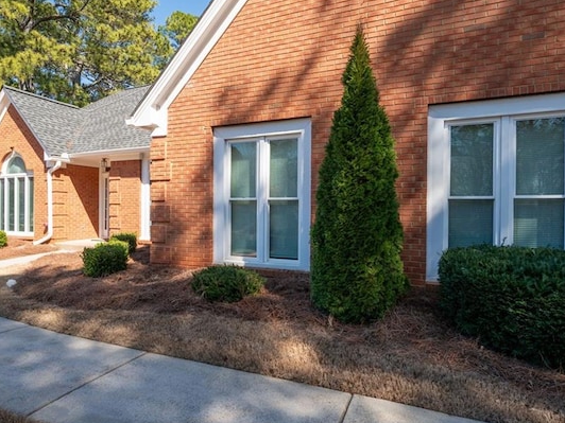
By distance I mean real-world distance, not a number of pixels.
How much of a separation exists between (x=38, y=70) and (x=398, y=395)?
28661 millimetres

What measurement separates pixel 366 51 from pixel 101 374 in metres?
4.71

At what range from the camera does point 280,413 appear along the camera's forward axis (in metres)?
2.91

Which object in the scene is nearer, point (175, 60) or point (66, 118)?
point (175, 60)

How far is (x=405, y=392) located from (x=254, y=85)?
5.29 metres

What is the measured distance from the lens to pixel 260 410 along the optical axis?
116 inches

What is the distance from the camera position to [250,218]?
689 cm

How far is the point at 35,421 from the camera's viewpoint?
2733mm

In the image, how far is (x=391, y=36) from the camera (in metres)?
5.69

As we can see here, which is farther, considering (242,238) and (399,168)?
(242,238)

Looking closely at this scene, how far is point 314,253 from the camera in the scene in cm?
491

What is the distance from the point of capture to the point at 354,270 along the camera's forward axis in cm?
451

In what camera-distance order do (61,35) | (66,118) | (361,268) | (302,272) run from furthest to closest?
(61,35) → (66,118) → (302,272) → (361,268)

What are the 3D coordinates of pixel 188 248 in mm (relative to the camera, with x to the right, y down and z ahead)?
(-1806, 713, 7182)

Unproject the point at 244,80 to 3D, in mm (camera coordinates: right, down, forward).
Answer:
(-674, -2337, 6678)

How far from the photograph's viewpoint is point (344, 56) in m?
5.97

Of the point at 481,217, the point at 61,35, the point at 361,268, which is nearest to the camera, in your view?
the point at 361,268

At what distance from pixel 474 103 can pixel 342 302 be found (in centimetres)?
334

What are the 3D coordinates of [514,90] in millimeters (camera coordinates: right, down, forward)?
(3041, -1589, 5050)

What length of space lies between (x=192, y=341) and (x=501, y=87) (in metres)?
5.08

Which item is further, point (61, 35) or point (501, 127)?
point (61, 35)

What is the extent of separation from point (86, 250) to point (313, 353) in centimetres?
555

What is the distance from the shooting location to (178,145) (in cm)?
726
